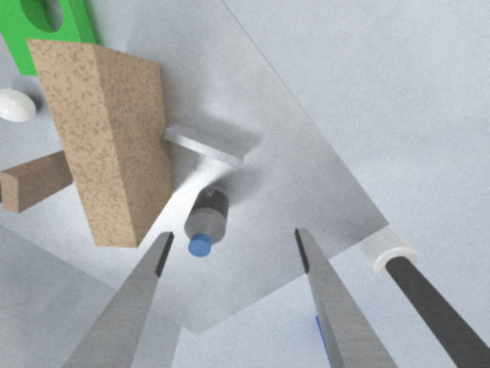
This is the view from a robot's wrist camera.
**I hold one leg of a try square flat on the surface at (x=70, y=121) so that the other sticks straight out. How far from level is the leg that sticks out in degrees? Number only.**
90

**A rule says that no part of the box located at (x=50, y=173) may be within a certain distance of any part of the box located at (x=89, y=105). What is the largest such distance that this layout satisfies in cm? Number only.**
10.5

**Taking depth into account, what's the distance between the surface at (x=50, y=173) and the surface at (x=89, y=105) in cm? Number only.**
20.4

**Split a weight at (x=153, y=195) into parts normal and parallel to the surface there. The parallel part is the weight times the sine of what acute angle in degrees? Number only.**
90

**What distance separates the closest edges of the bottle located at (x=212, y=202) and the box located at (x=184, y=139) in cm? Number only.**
6.4

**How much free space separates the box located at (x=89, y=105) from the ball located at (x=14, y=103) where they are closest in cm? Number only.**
13.1

